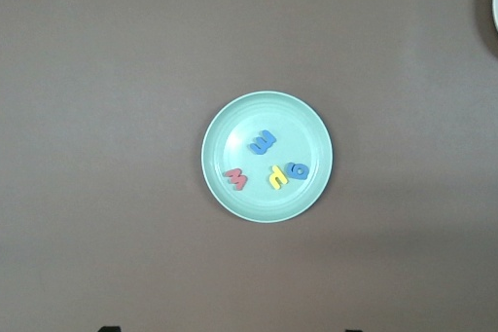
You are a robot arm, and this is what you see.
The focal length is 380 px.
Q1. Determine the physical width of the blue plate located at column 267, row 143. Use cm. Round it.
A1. 20 centimeters

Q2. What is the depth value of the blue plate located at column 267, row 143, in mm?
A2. 590 millimeters

